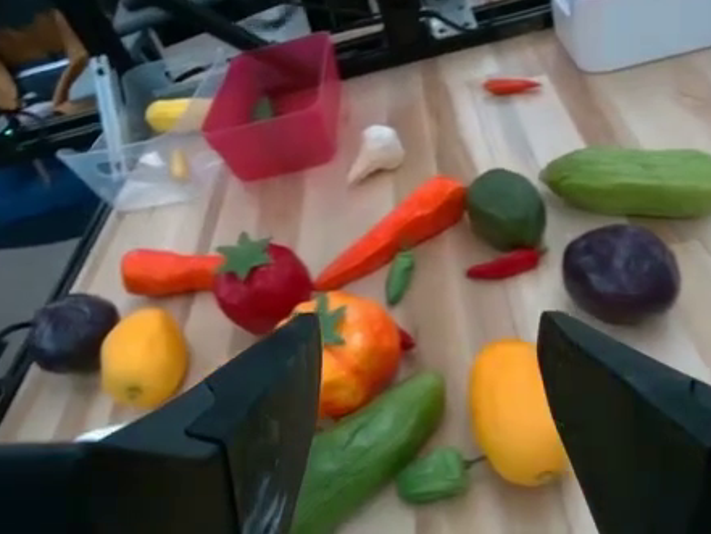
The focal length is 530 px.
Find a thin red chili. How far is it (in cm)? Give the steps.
Pixel: (516, 262)
Edges: (469, 278), (542, 253)
Apparent size = √((542 − 469)² + (278 − 253)²) = 77 px
True size ≈ 5.5 cm
Depth = focal length × true size ÷ apparent size = 530 × 5.5 ÷ 77 = 37.9 cm
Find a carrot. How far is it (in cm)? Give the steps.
Pixel: (162, 275)
Edges: (169, 294), (173, 253)
Apparent size = √((173 − 169)² + (294 − 253)²) = 41 px
True size ≈ 3.5 cm
Depth = focal length × true size ÷ apparent size = 530 × 3.5 ÷ 41 = 45.2 cm
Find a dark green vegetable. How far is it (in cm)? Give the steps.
Pixel: (434, 478)
Edges: (397, 483), (468, 467)
Apparent size = √((468 − 397)² + (483 − 467)²) = 73 px
True size ≈ 3.8 cm
Depth = focal length × true size ÷ apparent size = 530 × 3.8 ÷ 73 = 27.6 cm
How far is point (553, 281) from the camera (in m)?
0.365
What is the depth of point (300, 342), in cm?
8.9
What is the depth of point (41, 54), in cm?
136.2
